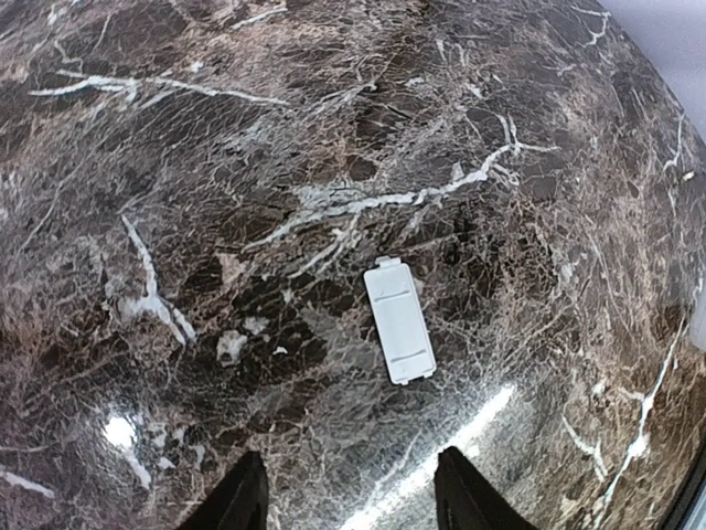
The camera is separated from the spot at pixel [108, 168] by 167 mm.
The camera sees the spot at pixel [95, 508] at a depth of 126 mm.
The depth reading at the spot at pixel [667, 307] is 236 mm.
